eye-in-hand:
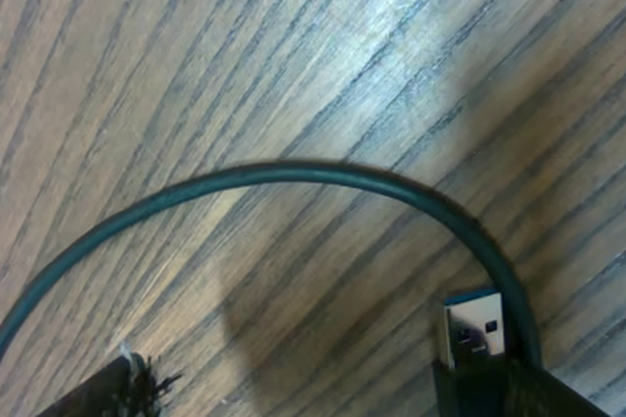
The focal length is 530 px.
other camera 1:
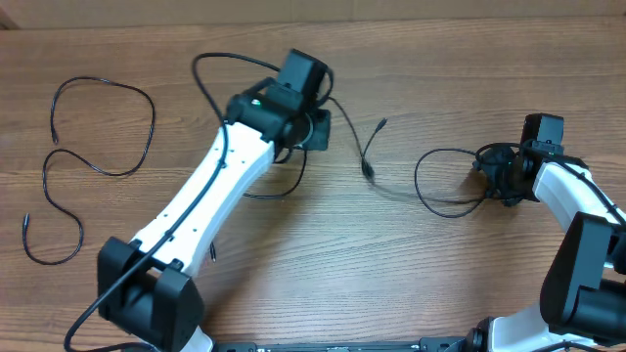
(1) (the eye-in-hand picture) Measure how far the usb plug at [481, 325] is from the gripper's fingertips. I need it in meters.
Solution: approx. 0.030 m
